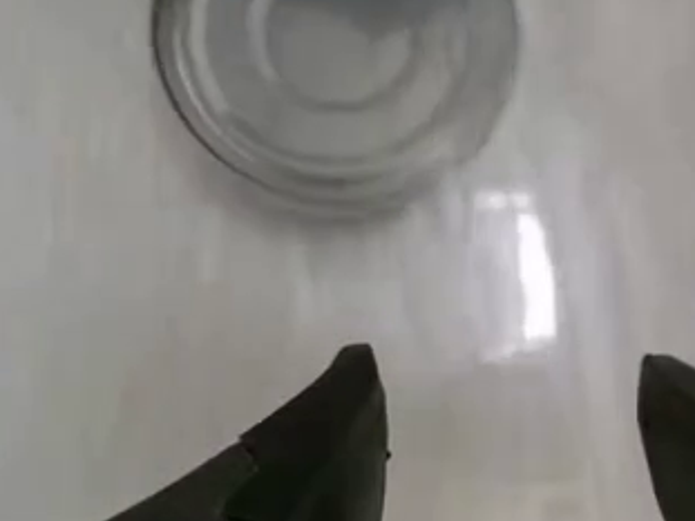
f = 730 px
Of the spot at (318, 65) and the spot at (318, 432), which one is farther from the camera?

the spot at (318, 65)

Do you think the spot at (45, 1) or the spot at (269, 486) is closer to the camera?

the spot at (269, 486)

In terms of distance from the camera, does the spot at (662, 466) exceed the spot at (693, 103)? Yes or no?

no

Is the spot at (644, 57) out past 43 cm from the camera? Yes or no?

no

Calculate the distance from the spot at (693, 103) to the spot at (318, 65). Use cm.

11.0 cm

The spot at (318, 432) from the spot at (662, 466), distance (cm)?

4.5 cm

